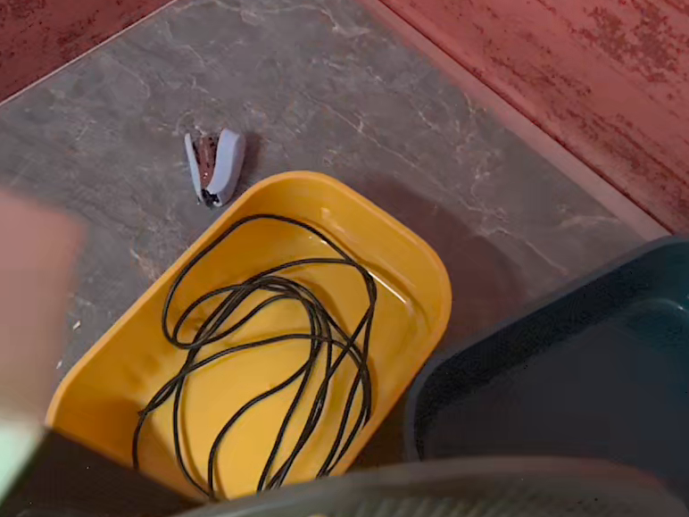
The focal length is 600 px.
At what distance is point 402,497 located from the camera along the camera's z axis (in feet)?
0.411

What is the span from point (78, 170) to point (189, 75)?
131mm

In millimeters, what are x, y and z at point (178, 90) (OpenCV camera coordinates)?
(-153, -146, 554)

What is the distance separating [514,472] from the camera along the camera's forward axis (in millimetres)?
126

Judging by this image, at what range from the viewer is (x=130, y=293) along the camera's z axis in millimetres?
463

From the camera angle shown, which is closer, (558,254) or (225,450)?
(225,450)

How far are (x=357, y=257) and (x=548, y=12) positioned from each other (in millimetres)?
224

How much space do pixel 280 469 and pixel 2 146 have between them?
37.4 centimetres

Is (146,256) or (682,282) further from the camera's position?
(146,256)

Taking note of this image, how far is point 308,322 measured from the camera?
0.434 meters

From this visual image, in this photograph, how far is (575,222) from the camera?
0.467m

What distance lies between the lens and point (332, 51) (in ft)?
1.858

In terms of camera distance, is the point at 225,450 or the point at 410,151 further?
the point at 410,151

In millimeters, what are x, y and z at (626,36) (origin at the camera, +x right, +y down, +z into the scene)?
(190, -141, 405)

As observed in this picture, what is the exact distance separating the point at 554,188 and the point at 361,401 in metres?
0.225

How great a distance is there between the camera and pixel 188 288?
41.3 cm

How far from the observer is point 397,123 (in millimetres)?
522
